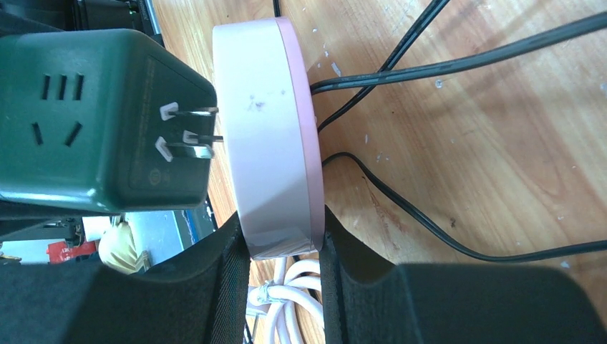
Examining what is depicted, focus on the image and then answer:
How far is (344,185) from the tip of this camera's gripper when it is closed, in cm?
3.2

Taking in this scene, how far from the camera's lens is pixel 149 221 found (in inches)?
22.33

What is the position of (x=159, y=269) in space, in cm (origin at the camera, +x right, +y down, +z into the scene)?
(-3.4, 2.4, 7.3)

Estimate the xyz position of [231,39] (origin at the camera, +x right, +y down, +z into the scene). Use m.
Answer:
(-0.022, -0.042, 0.099)

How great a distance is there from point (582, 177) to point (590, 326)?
0.075 metres

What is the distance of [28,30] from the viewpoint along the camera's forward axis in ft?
0.363

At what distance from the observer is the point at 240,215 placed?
9.6 centimetres

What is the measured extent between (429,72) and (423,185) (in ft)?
0.143

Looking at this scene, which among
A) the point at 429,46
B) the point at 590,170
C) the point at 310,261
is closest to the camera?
the point at 590,170

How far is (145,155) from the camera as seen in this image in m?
0.096

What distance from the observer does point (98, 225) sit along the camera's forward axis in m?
0.942

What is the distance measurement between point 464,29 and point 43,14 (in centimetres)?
43.3

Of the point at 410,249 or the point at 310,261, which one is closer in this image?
the point at 410,249

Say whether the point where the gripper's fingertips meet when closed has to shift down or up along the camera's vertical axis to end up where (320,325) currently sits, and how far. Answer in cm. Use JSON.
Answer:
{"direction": "down", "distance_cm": 7.3}

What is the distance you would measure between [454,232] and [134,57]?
0.407 feet

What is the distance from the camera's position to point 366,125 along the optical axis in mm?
142

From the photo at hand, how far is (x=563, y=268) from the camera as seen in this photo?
0.091 m

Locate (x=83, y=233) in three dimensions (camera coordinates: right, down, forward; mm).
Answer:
(-686, 200, 962)

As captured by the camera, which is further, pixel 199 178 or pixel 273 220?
pixel 199 178

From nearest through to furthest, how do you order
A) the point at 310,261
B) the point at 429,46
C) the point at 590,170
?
the point at 590,170, the point at 429,46, the point at 310,261

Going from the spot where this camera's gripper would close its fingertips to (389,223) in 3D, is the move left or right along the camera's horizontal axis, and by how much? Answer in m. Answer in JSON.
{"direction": "right", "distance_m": 0.046}

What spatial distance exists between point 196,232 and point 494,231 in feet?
1.051

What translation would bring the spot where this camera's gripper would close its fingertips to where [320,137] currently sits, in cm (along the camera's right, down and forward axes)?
(1.7, -3.7, 1.9)

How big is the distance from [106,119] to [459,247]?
12.6 cm

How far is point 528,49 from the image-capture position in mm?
89

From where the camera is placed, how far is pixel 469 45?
102 mm

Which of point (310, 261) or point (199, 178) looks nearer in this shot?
point (199, 178)
